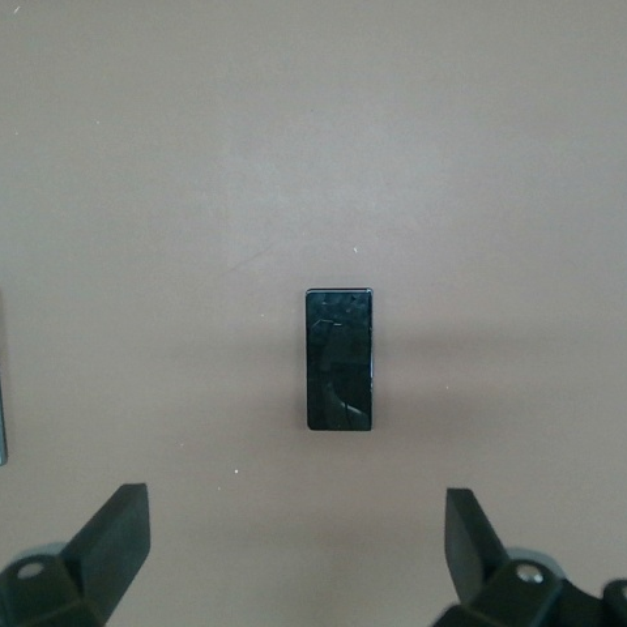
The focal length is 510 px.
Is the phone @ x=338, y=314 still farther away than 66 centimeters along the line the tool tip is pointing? No
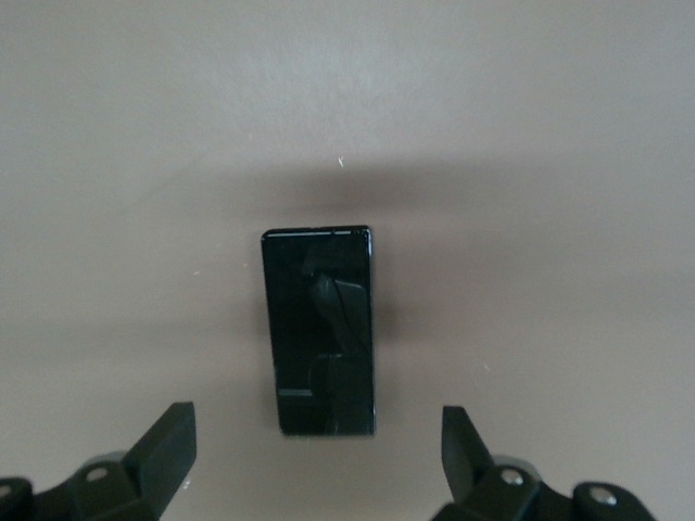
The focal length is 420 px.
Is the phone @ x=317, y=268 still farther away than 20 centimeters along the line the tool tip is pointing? No
